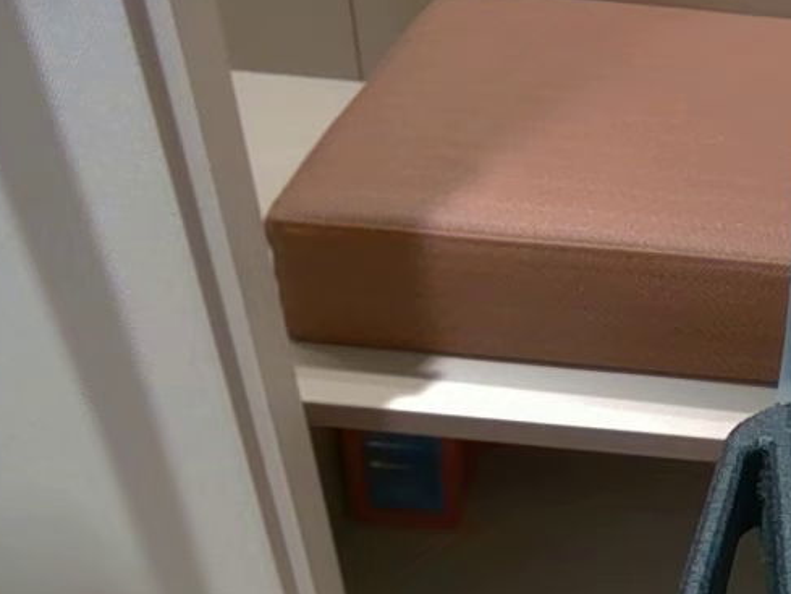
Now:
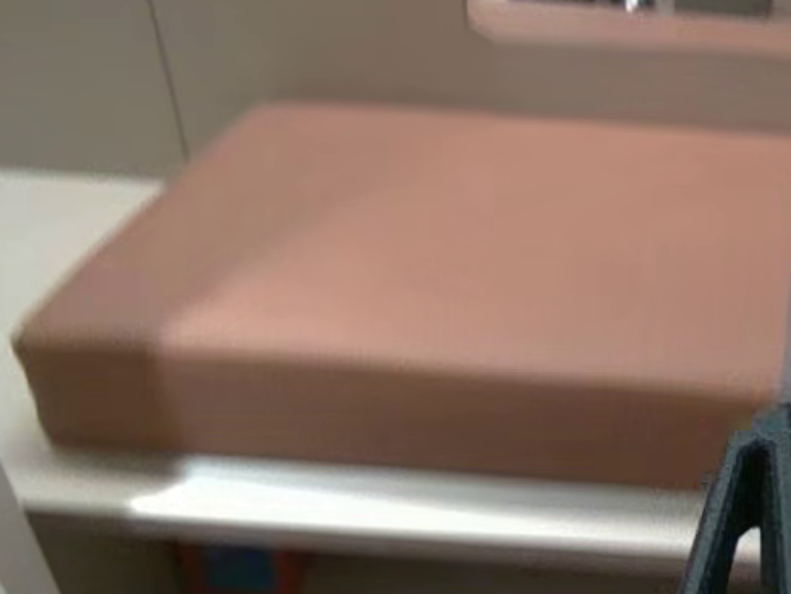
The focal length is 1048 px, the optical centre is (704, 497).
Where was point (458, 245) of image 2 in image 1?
[707, 141]
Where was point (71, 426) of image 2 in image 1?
[316, 325]
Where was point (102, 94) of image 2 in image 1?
out of view
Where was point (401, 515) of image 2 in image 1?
[674, 425]
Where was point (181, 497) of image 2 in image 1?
[439, 402]
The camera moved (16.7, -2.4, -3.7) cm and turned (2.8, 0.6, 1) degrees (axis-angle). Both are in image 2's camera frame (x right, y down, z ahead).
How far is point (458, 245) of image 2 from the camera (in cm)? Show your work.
Same point in image 1: (707, 141)
Lens distortion: small
With the camera's turn undone = (707, 141) rotated by (-2.8, -0.6, -1) degrees = (690, 197)
Disparity in x = 690 - 458 = 232 px
Pixels from centre = 690 - 704 = -14 px
Depth = (focal length × move right - pixels from centre × move ahead) / disparity = (1048 × 16.7 - (-14) × (-3.7)) / 232 = (17501.6 - 51.8) / 232 = 17449.8 / 232 = 75.2 cm
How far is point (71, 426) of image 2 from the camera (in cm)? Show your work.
Same point in image 1: (316, 325)
Lens distortion: small
With the camera's turn undone = (316, 325) rotated by (-2.8, -0.6, -1) degrees = (304, 383)
Disparity in x = 304 - 71 = 233 px
Pixels from centre = 304 - 704 = -400 px
Depth = (focal length × move right - pixels from centre × move ahead) / disparity = (1048 × 16.7 - (-400) × (-3.7)) / 233 = (17501.6 - 1480) / 233 = 16021.6 / 233 = 68.8 cm
